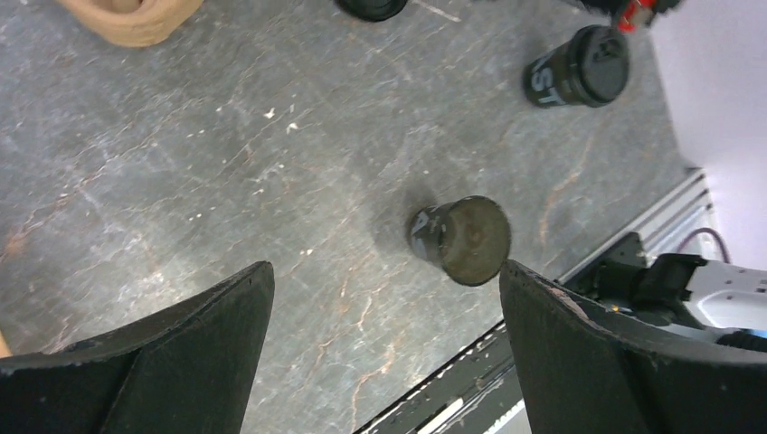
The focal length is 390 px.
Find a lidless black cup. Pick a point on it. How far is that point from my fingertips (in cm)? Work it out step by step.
Where the fingertips would meet: at (384, 267), depth ≈ 14.9 cm
Lidless black cup: at (459, 235), depth ≈ 36.5 cm
Forward = object depth - fingertip depth = 36.5 - 14.9 = 21.6 cm
Right of the fingertips ≈ 6.6 cm
Down from the fingertips ≈ -0.3 cm
Straight-line distance = √(forward² + right² + down²) = √(21.6² + 6.6² + (-0.3)²) = 22.6 cm
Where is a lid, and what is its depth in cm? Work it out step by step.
Position in the image: (602, 49)
Opposite edges: (603, 26), (603, 102)
Apparent span = 102 - 26 = 76 px
Real span ≈ 8.1 cm
Depth = focal length × real span / apparent span = 390 × 8.1 / 76 = 41.6 cm
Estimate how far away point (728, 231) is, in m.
0.708
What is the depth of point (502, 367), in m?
0.522
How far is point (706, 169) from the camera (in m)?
0.686
